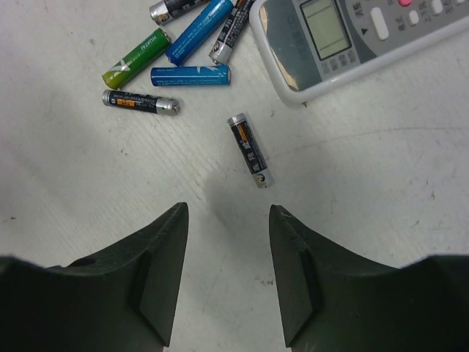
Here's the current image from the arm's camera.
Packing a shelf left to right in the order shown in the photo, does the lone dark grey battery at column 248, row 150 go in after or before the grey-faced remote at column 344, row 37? before
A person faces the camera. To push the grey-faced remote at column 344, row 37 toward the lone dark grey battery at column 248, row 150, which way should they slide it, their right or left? right
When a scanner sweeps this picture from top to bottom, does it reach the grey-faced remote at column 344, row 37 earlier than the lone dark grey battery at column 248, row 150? yes
